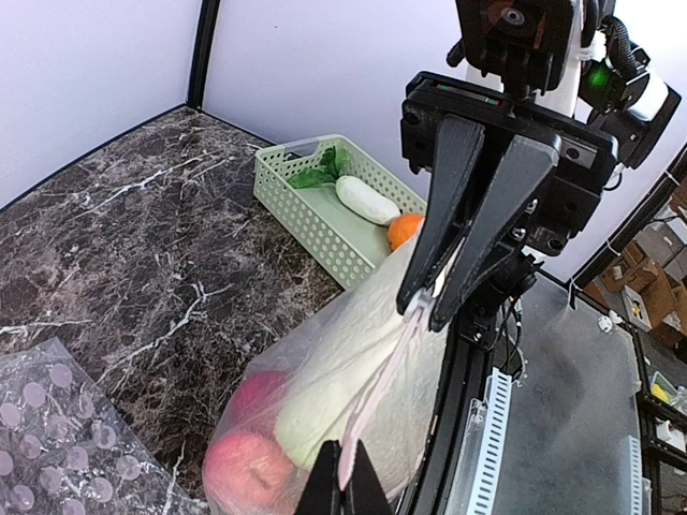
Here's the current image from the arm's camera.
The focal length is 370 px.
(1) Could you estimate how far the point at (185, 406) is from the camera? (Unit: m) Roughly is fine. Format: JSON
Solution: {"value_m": 0.36}
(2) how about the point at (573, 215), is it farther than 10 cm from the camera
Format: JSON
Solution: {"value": true}
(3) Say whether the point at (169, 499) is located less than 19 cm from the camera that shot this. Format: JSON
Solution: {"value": false}
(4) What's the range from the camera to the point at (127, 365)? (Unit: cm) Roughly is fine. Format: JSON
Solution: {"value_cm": 36}
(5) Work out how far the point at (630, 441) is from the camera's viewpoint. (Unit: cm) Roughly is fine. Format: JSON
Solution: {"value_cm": 49}
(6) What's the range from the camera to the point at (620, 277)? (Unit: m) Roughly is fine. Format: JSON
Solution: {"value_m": 2.35}
